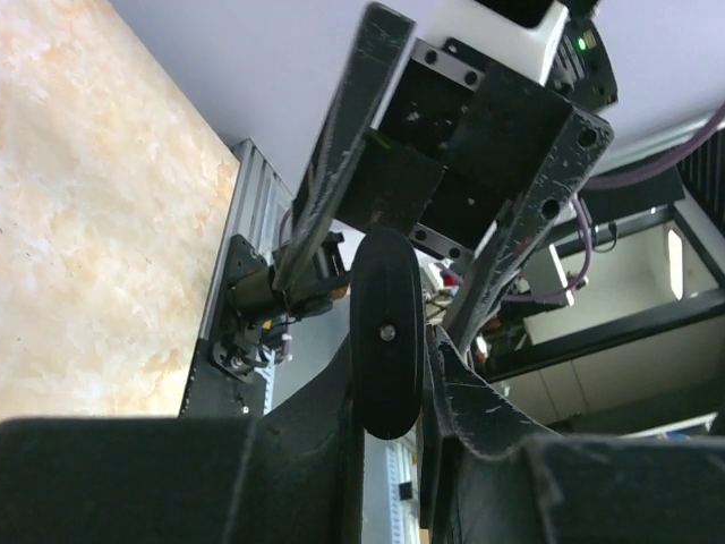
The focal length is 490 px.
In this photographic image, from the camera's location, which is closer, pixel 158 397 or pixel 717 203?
pixel 158 397

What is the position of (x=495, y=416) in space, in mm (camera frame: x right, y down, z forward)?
(22, 23, 78)

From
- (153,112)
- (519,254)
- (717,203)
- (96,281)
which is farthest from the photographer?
(717,203)

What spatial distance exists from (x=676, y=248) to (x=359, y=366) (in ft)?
16.590

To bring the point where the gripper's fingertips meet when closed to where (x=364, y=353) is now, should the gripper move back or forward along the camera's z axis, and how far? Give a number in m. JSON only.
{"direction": "back", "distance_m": 0.049}

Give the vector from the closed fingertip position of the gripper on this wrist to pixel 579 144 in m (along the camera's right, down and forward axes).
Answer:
(0.079, -0.073, 0.048)

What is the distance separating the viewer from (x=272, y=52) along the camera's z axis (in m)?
0.699

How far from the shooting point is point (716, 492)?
29 mm

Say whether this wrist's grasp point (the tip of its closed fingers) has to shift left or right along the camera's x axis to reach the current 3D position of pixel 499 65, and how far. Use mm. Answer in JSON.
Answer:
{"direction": "right", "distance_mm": 48}

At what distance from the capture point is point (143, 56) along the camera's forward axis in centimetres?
62.1

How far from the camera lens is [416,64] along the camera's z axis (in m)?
0.222

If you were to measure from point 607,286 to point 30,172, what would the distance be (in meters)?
4.847

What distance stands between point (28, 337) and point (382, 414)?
364 millimetres

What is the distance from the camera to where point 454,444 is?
0.226 ft

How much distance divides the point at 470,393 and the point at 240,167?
719 mm

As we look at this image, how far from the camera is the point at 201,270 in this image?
0.581 metres

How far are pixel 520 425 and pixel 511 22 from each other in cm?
19.3

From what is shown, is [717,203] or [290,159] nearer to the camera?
[290,159]

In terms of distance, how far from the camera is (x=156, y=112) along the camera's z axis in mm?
607

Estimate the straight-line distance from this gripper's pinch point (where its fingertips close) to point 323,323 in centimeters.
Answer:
67.8

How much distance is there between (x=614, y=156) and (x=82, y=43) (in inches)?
31.73

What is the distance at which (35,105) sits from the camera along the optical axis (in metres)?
0.446

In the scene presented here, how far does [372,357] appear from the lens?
9.9 cm

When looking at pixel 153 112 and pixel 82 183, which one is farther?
pixel 153 112

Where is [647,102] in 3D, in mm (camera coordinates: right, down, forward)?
(465, -277, 760)

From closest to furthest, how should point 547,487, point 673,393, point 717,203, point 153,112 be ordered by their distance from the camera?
point 547,487 → point 153,112 → point 717,203 → point 673,393

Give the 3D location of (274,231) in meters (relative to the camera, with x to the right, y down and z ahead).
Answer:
(-0.135, -0.063, 0.776)
